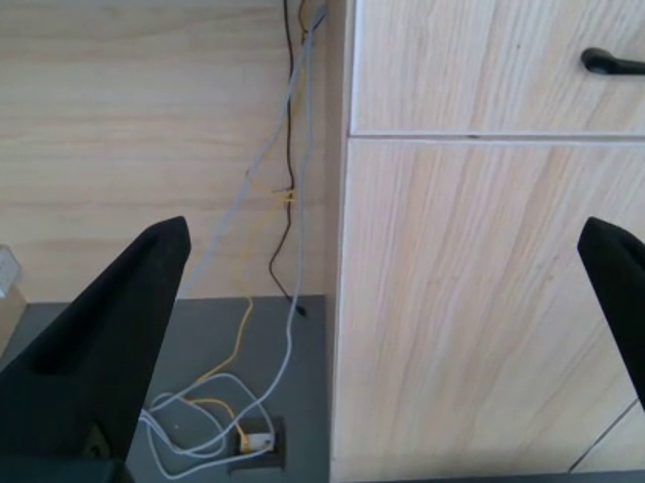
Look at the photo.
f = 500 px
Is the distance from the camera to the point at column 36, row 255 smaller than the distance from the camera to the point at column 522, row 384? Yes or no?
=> no
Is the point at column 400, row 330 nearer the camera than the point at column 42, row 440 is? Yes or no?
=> no
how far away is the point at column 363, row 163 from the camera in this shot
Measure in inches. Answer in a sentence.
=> The point at column 363, row 163 is at a depth of 15.6 in.
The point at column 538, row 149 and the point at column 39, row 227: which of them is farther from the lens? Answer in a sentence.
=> Between the point at column 538, row 149 and the point at column 39, row 227, the more distant from the lens is the point at column 39, row 227.
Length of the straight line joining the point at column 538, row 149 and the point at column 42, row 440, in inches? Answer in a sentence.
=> The point at column 538, row 149 and the point at column 42, row 440 are 14.8 in apart.
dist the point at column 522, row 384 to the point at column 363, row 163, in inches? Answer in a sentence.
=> The distance from the point at column 522, row 384 to the point at column 363, row 163 is 15.1 in.
